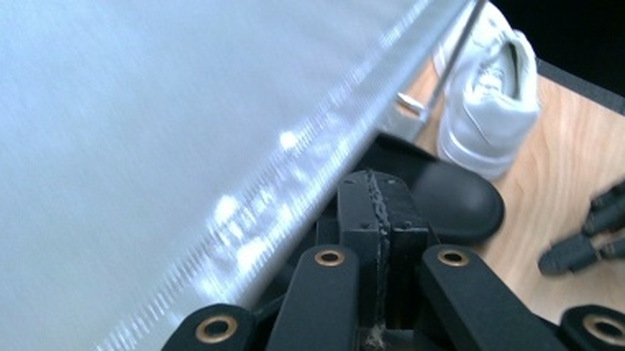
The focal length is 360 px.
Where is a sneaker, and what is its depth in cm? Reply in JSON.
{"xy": [492, 109], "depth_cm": 32.2}
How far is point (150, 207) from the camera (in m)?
0.136
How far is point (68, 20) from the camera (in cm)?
17.6
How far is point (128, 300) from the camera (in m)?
0.119
